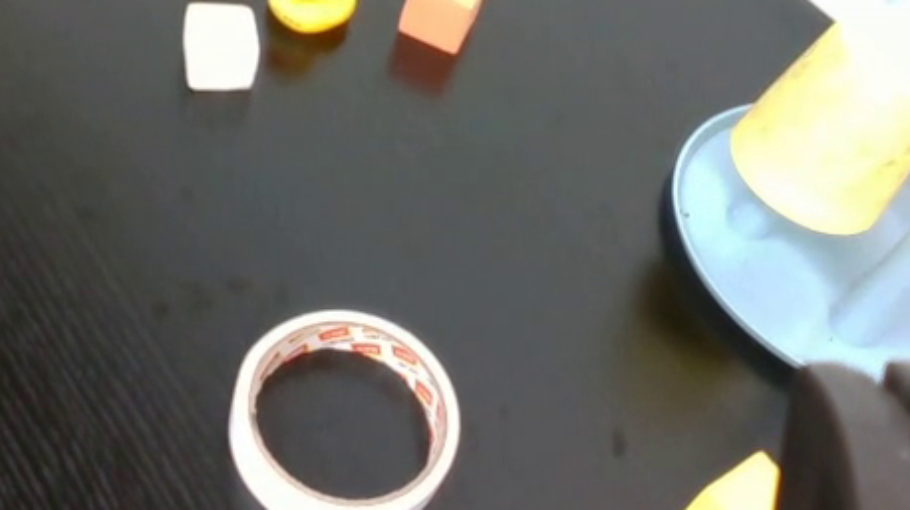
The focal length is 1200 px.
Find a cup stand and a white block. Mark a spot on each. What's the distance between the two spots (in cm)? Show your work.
Cup stand: at (903, 290), depth ≈ 53.7 cm
White block: at (219, 42), depth ≈ 59.1 cm
Offset in the image plane ≈ 33.1 cm
Depth offset = 59.1 − 53.7 = 5.4 cm
Straight-line distance = √(offset in the image plane² + depth offset²) = √(33.1² + 5.4²) = 33.5 cm
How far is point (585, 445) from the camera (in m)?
0.49
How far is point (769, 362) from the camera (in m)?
0.55
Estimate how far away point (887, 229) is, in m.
0.61
